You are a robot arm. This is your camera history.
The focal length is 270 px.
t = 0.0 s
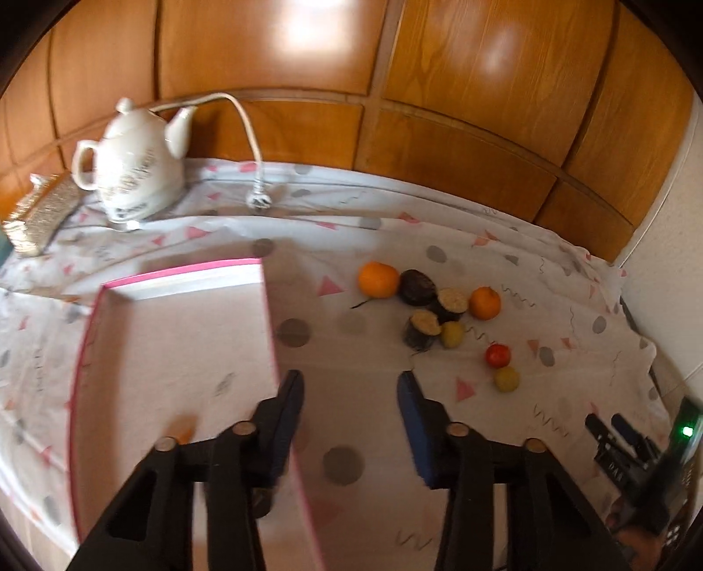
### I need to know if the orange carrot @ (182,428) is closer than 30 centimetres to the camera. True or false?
true

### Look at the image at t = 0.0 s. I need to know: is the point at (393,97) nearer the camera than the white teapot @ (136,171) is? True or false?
false

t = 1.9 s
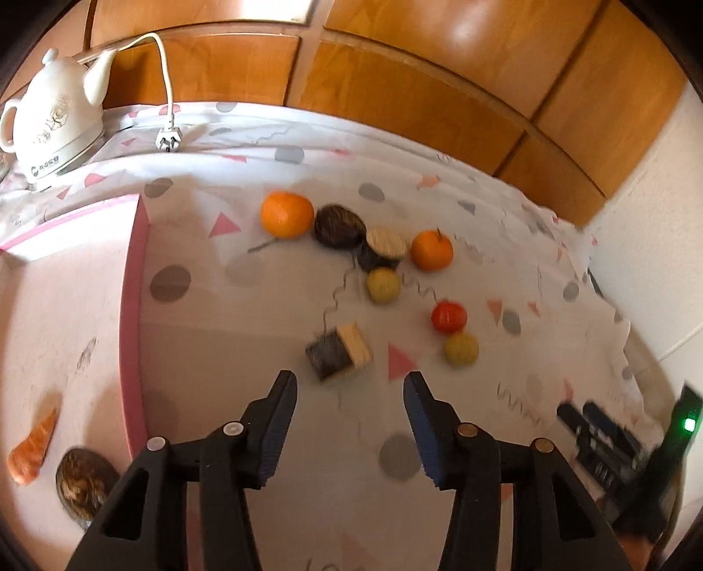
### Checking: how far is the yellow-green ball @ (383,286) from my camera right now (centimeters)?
19.2 centimetres

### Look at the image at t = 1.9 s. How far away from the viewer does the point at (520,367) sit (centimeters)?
21.8 centimetres

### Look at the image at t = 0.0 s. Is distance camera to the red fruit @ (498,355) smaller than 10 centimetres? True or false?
false

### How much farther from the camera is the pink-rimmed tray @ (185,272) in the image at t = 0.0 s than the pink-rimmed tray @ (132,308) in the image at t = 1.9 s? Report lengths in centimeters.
10.7 centimetres

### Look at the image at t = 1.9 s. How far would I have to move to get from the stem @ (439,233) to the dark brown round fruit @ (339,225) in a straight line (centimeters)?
9.0 centimetres

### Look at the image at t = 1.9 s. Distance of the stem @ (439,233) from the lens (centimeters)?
22.6 centimetres

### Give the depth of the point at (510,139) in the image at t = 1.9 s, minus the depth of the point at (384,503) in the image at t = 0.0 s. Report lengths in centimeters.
19.0 centimetres

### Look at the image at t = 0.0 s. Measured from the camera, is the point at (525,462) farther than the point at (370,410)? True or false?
false

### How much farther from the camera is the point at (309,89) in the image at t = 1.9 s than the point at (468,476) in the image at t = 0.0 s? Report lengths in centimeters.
23.4 centimetres

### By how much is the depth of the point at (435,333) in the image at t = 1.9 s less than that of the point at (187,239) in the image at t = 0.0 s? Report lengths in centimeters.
6.8 centimetres

